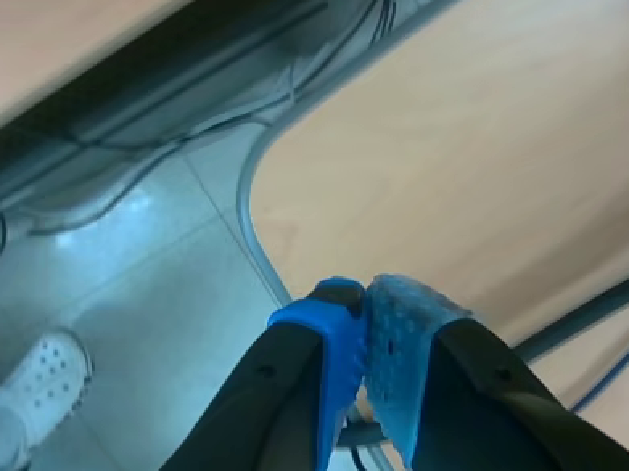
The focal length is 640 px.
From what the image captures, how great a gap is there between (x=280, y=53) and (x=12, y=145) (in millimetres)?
324

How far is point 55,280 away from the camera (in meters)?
1.12

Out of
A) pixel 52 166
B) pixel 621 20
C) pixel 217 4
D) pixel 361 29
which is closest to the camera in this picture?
pixel 621 20

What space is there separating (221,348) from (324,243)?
32.58 inches

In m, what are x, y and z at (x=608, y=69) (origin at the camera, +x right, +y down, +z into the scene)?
(0.152, -0.085, 0.333)

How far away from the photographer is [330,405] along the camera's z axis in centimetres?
11.2

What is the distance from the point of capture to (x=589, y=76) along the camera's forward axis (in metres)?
0.33

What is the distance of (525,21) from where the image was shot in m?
0.33

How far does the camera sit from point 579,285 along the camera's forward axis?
1.171ft

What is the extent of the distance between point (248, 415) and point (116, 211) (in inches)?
42.05

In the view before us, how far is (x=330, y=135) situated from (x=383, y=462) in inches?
7.92

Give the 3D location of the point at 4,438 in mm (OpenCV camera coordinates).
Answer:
(-483, 315, 952)

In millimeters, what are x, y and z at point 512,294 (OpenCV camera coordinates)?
(113, 34, 360)

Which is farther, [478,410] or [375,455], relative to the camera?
[375,455]

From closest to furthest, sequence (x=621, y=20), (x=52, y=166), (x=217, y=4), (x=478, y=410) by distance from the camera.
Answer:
(x=478, y=410) → (x=621, y=20) → (x=217, y=4) → (x=52, y=166)

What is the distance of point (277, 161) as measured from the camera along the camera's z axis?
1.142 ft

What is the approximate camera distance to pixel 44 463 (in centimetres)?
120.9

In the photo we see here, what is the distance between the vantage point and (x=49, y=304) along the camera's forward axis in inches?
44.61

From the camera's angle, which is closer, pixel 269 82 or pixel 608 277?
pixel 608 277

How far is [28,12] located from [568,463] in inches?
14.18

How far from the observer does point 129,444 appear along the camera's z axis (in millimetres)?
1193

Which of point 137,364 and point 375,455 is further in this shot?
point 137,364

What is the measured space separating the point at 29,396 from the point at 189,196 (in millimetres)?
423
